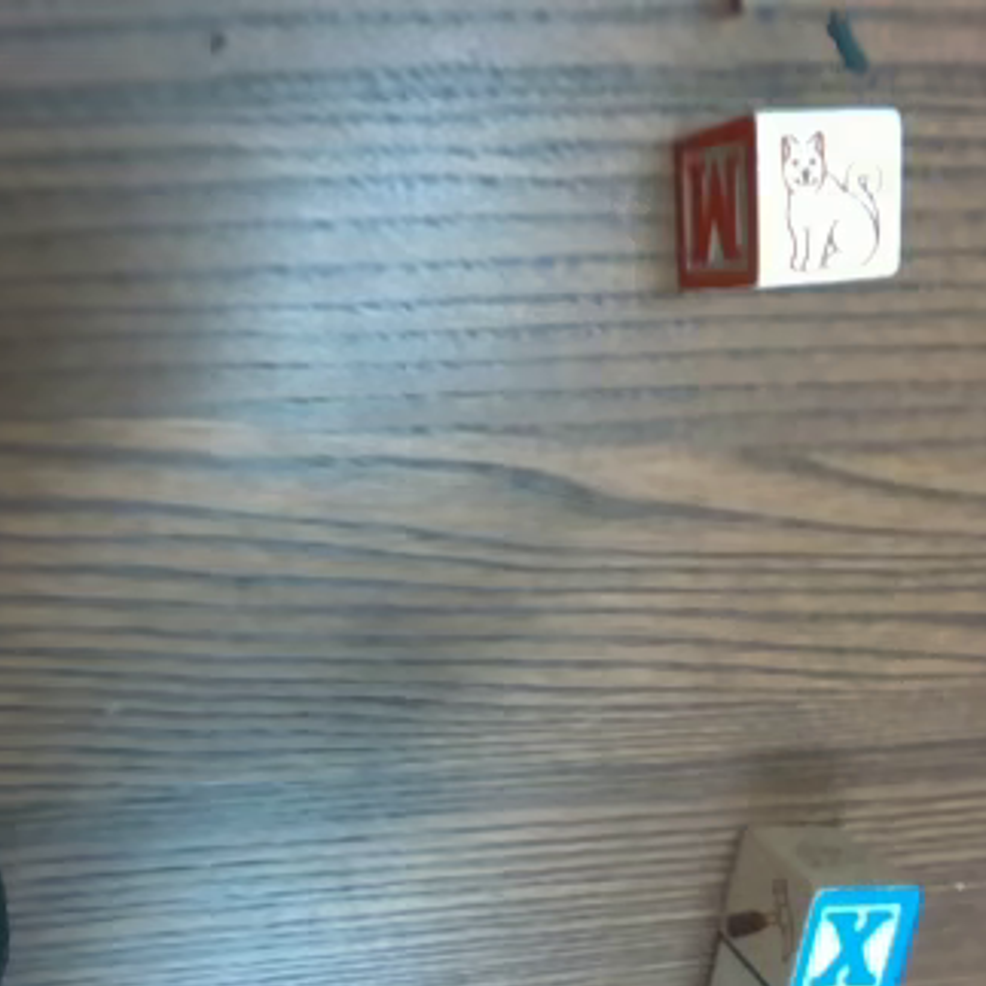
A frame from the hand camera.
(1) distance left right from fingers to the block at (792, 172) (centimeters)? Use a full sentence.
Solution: The TCP must translate sideways to align with the block at (792, 172), by 5.0 cm right.
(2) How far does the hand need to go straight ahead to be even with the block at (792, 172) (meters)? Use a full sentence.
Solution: The forward offset of the block at (792, 172) from the gripper's fingertips along the tool axis is 0.115 m.
